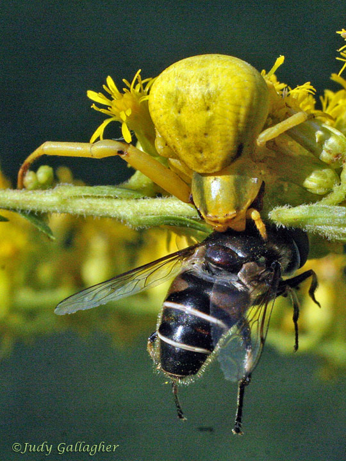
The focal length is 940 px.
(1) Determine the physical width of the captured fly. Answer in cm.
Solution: ~1.6 cm
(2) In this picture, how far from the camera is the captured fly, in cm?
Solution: ~5.7 cm
